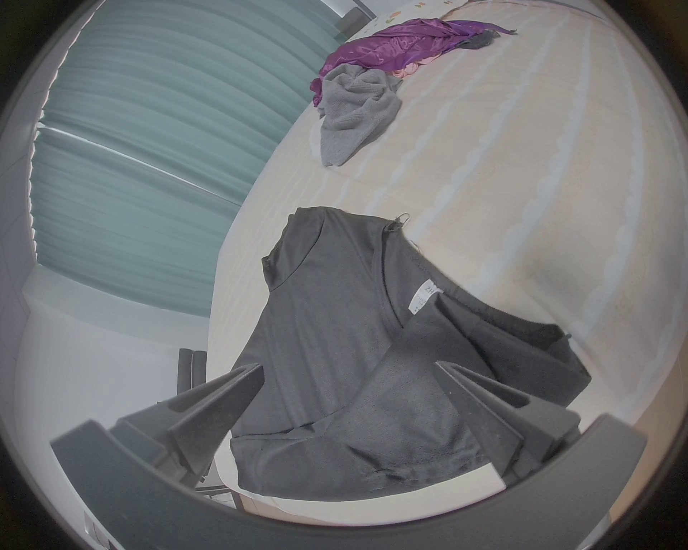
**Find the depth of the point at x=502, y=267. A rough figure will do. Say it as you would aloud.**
four inches

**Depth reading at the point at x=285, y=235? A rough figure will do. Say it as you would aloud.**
thirteen inches

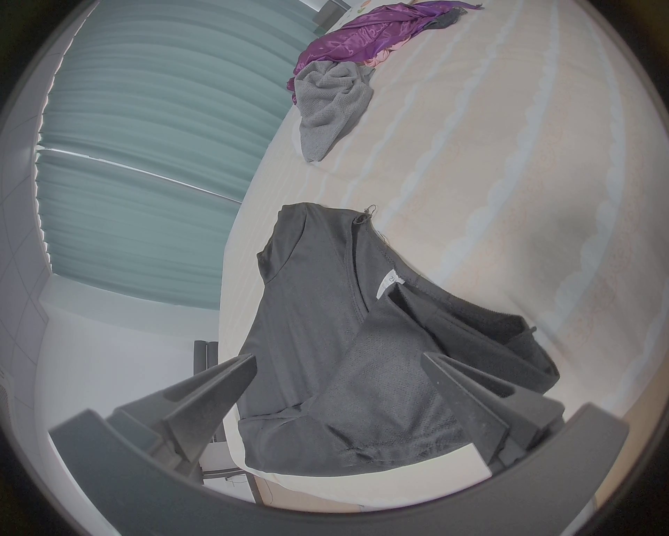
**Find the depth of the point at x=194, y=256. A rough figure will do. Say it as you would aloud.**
sixty-seven inches

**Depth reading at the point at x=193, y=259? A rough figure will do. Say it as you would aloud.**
sixty-eight inches

